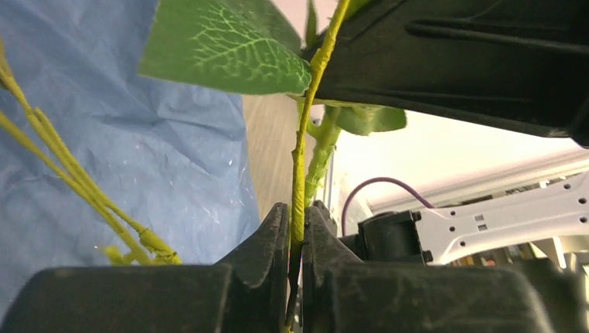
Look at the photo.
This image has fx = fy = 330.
The point at (x=127, y=253) — depth (cm)?
20.2
Less than 6 cm from the camera: is that where the point at (x=1, y=293) is? (Y/N)
N.
Which is closer: the point at (x=188, y=56), the point at (x=253, y=222)?
point at (x=188, y=56)
Which sits further from the lens, the point at (x=90, y=59) or the point at (x=273, y=148)?
point at (x=273, y=148)
How far off is the point at (x=391, y=257) from whoever took this picture (cm)?
37.9
What is the distance between the point at (x=253, y=222) and the point at (x=188, y=56), measured point to point (cm)?
21.1
